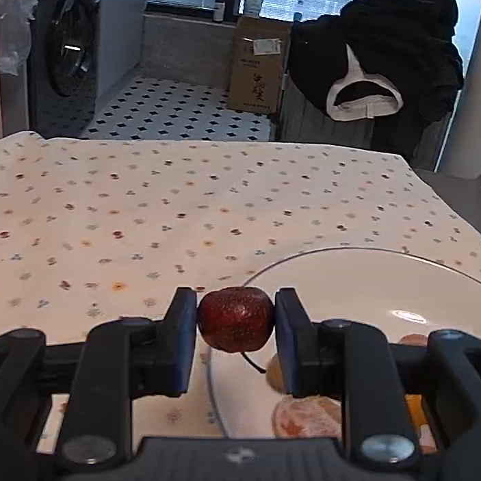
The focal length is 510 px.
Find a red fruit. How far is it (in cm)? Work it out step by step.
Location: (234, 316)
Edge pixels: (236, 287), (236, 352)
Size in pixels = 352 - 287 = 65 px
Real size ≈ 1.8 cm
Distance from the camera = focal length · real size / size in pixels = 510 · 1.8 / 65 = 14.1 cm
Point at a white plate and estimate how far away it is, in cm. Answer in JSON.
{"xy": [401, 295], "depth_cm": 31.0}
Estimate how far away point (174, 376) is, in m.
0.100
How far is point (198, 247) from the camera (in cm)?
36.3
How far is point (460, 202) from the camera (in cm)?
111.0
